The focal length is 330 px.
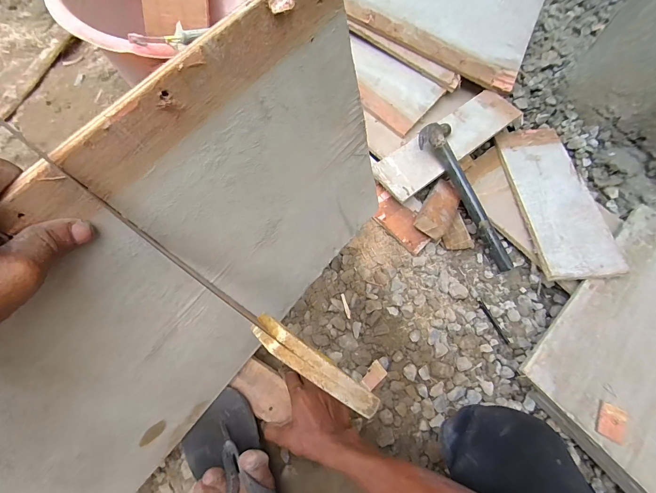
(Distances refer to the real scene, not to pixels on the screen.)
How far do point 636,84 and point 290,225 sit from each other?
2.319 feet

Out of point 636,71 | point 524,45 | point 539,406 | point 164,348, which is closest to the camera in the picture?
point 164,348

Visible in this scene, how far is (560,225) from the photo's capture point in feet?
2.02

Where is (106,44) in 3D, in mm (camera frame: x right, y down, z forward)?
(-319, -292, 478)

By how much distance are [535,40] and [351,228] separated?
2.642 ft

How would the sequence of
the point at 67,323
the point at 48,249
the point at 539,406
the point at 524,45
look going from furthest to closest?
the point at 524,45 > the point at 539,406 > the point at 67,323 > the point at 48,249

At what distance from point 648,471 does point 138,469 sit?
0.67m

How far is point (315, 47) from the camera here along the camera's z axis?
0.29m

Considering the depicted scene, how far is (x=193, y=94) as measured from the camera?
0.23 metres

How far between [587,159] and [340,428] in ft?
2.49

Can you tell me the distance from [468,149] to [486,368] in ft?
1.34

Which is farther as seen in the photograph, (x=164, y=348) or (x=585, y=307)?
(x=585, y=307)

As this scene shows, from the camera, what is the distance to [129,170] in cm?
22.6

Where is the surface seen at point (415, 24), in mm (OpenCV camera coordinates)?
(187, -475, 709)

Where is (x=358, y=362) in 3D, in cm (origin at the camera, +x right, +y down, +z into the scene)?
(5.0, 18.8, 53.6)

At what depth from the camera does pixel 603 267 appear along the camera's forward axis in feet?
1.88

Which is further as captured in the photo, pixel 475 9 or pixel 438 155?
pixel 475 9

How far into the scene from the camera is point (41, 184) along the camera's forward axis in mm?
196

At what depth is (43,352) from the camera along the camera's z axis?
24.5 centimetres

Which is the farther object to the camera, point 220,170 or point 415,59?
point 415,59

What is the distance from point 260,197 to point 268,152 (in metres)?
0.05

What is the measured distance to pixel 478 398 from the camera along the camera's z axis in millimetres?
536

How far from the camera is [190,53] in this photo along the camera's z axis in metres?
0.22
